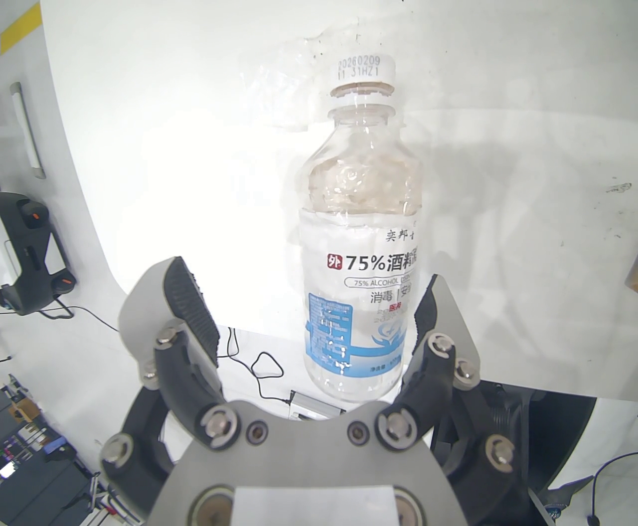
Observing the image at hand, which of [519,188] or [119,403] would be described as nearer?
[519,188]

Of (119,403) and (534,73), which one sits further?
(119,403)

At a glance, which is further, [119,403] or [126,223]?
[119,403]

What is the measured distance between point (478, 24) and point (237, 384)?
58.57 inches

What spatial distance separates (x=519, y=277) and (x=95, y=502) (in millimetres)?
5560

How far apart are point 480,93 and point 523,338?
0.16 metres

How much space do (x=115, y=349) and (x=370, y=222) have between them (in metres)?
2.14

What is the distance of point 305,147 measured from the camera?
0.15 metres

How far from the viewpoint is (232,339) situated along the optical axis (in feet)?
3.82

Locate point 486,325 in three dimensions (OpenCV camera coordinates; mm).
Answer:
(122, 42, 161)

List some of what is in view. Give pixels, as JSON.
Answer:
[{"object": "clear bottle", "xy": [358, 238]}, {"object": "black controller", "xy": [29, 258]}]

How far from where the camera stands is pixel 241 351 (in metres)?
1.17

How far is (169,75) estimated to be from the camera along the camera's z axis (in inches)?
6.36

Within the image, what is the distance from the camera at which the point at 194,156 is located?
0.594 feet

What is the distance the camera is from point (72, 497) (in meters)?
2.81

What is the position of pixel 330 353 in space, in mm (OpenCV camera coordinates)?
(10, 44, 119)

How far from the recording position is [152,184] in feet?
0.67

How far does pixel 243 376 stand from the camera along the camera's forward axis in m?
1.24
